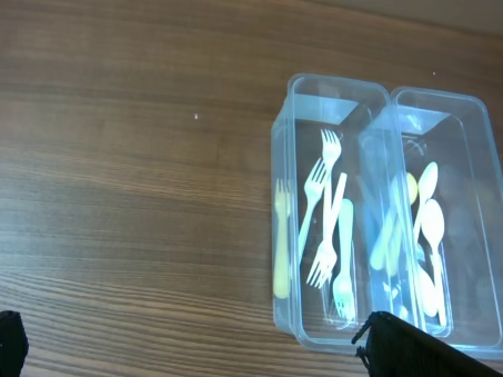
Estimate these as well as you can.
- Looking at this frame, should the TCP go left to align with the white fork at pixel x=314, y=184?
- No.
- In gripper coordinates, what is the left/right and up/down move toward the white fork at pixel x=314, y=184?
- Right by 6.4 inches; down by 5.1 inches.
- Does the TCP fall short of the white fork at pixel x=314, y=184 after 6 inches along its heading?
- Yes.
